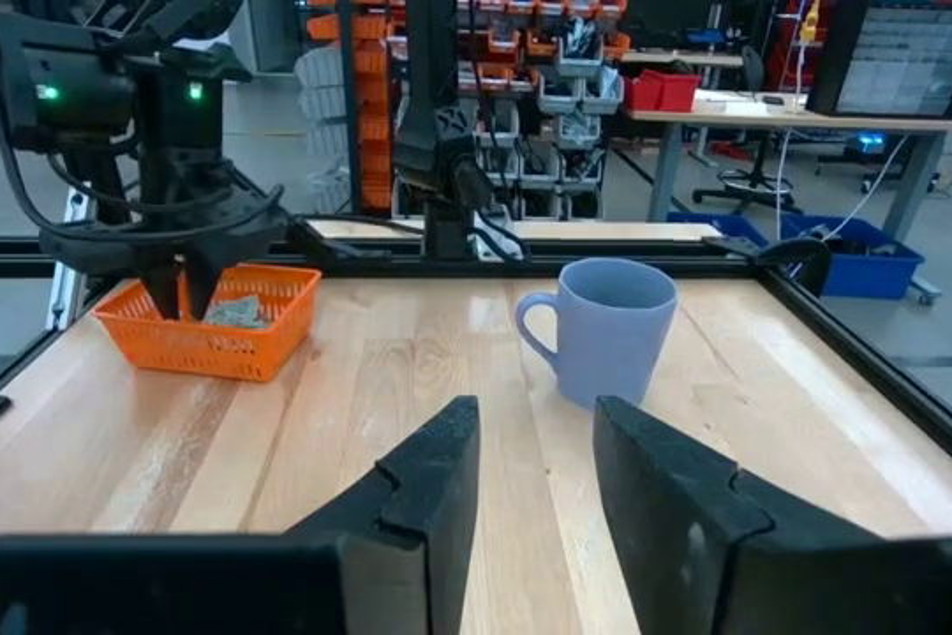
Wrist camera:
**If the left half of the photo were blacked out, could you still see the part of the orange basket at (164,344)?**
No

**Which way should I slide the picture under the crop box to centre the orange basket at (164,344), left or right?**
Right

